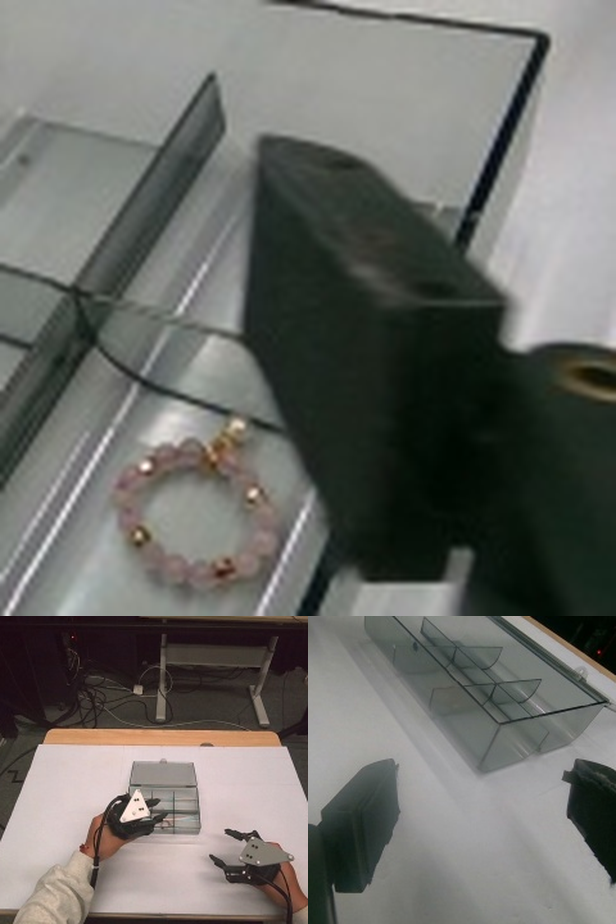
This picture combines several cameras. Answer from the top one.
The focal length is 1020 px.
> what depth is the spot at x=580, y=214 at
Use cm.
The camera is 21.7cm from the spot at x=580, y=214.
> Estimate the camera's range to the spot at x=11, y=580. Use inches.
Somewhere near 6.5in.
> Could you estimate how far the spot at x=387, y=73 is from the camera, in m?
Approximately 0.193m.
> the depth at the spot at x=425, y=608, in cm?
Roughly 16.7cm from the viewpoint.
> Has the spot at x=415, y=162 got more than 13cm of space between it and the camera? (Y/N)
Y
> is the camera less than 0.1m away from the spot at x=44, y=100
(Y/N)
N
